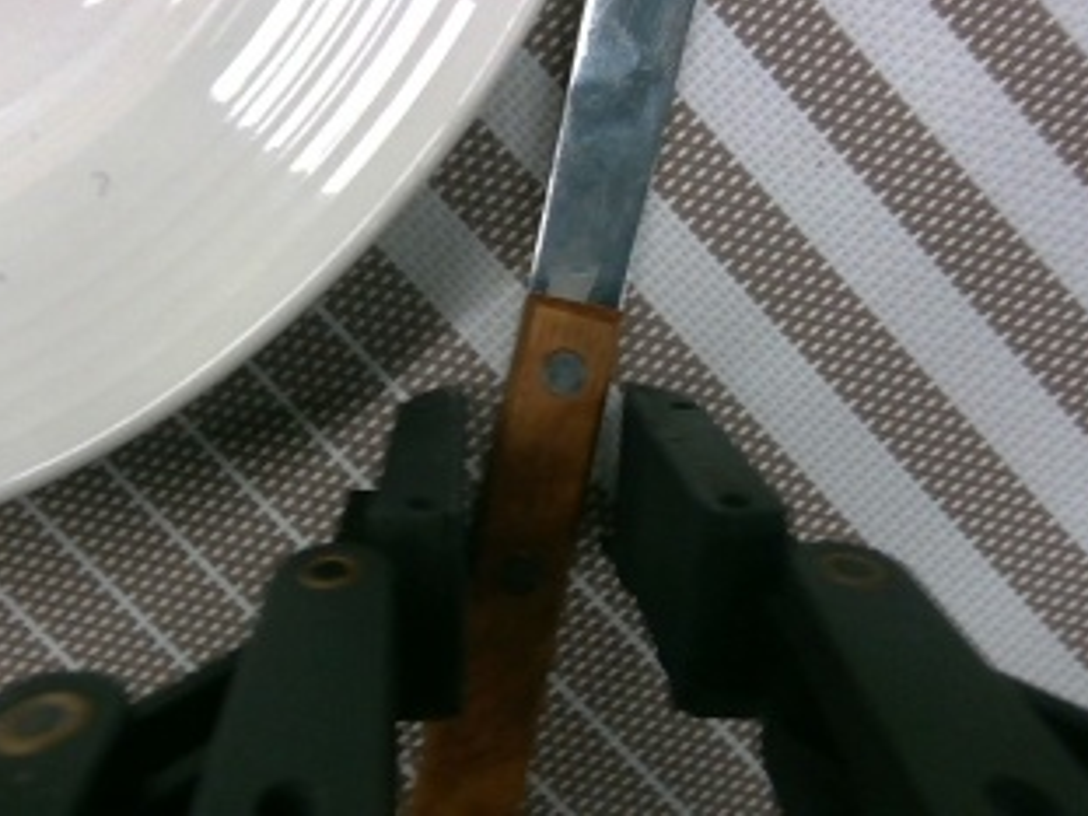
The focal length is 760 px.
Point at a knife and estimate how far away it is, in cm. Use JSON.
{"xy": [620, 96], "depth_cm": 10.5}
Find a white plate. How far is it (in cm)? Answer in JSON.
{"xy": [78, 166], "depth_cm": 10.0}
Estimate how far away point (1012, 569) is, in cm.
11.8
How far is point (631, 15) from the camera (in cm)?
9.6
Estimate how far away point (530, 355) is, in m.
0.093
